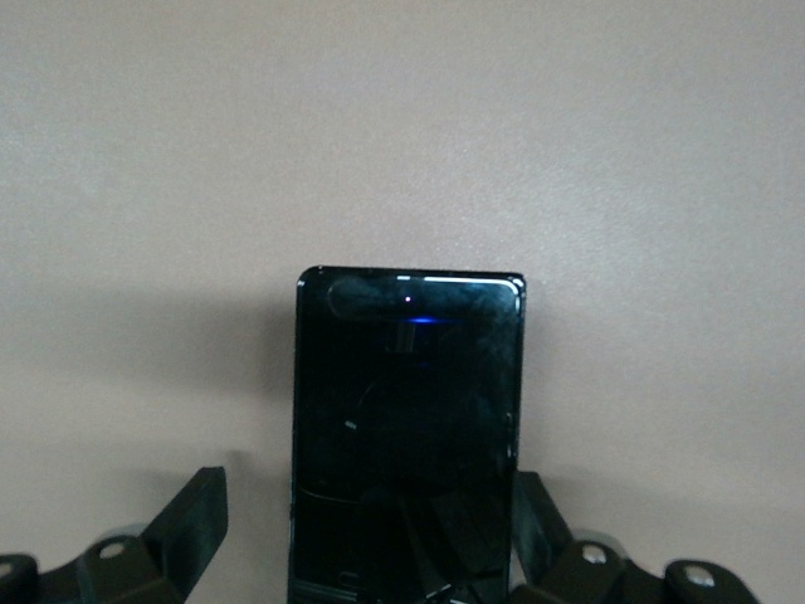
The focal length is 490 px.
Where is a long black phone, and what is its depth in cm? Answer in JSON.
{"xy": [405, 434], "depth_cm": 14.1}
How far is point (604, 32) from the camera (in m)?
0.155
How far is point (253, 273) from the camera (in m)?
0.164
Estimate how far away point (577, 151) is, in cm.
15.7
